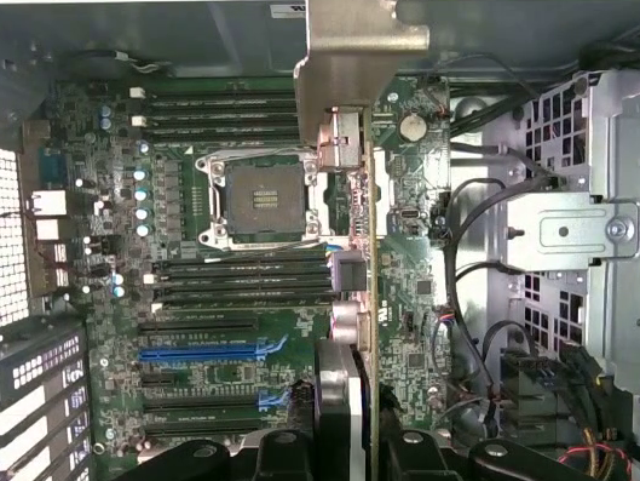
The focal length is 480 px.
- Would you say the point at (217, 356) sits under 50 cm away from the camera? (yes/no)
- yes
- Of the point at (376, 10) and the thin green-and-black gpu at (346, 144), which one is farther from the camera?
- the thin green-and-black gpu at (346, 144)
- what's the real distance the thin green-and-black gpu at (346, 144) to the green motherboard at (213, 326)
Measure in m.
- 0.269 m
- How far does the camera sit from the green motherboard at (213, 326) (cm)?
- 36.4 cm
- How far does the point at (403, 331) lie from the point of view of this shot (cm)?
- 37.4 cm
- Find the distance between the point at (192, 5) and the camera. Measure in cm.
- 21.9 cm
